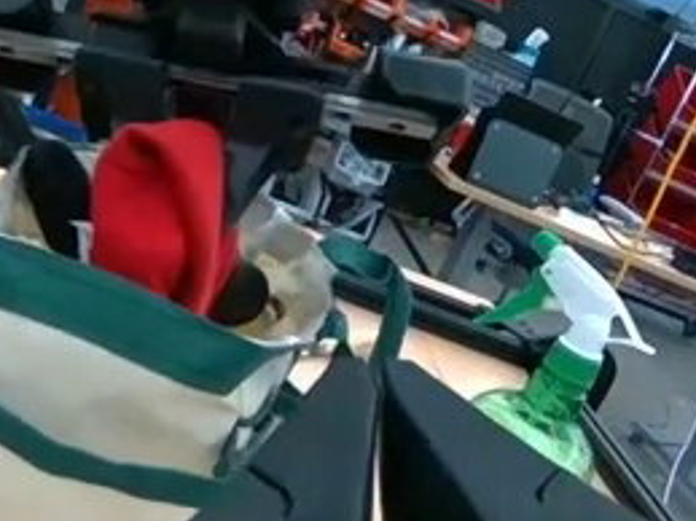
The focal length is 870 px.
Query: Depth of point [643, 73] from the viewer, in m? Just the number.
Result: 4.649
Query: Where in the image can you see the bag?
Result: [122, 401]
